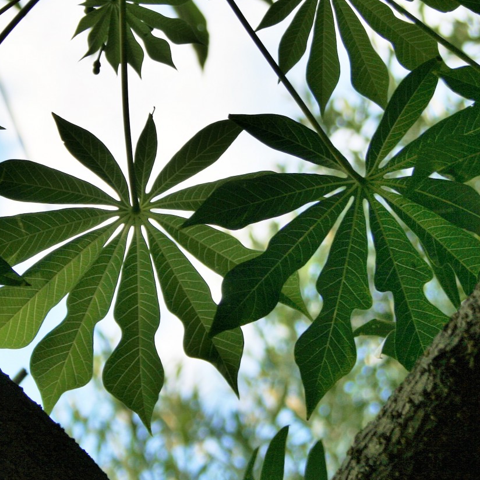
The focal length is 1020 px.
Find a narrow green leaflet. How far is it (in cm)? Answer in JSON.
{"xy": [336, 309], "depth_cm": 63.0}
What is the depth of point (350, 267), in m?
0.643
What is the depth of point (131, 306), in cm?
67.2
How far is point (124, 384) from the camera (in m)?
0.650
